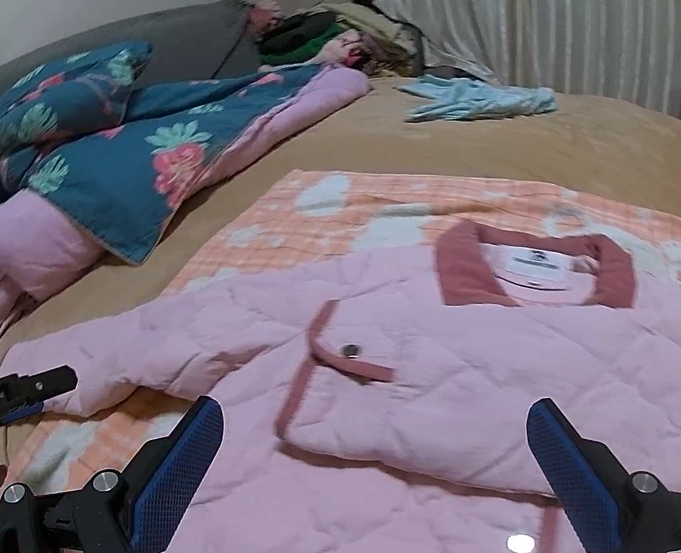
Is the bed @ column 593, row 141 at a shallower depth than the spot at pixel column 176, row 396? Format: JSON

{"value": false}

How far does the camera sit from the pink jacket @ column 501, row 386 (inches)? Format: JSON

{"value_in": 9.2}

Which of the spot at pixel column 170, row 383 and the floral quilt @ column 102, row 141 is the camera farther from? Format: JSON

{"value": "floral quilt @ column 102, row 141"}

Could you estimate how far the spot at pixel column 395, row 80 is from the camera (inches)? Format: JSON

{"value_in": 59.5}

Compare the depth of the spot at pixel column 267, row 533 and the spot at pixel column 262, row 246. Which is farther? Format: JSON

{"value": "spot at pixel column 262, row 246"}

